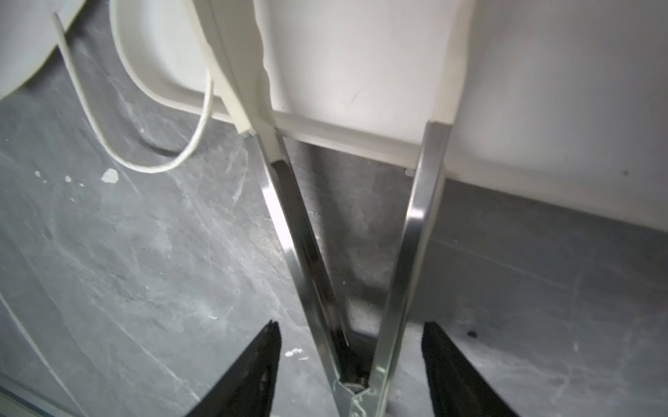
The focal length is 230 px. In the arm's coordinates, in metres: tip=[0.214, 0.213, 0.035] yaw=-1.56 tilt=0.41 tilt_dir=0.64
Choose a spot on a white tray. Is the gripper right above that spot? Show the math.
White tray: at (562, 123)
Going straight down, the gripper lands at: (358, 299)
Error right in the image ~ 0.078 m
Error up in the image ~ 0.078 m
Image right, in the arm's axes = (cos(yaw), sin(yaw)) = (cos(-1.56), sin(-1.56)) = (0.011, -1.000)
Image up, in the arm's axes = (-sin(yaw), cos(yaw)) = (1.000, 0.011)
Move = error right * image right + error up * image up = 0.078 * (0.011, -1.000) + 0.078 * (1.000, 0.011) = (0.079, -0.077) m
Target = tip + move = (0.214, 0.213) + (0.079, -0.077) = (0.293, 0.136) m
Length of the move = sqrt(0.079**2 + (-0.077)**2) = 0.110 m
Lined up (within 0.02 m)? 0.110 >= 0.02, so no
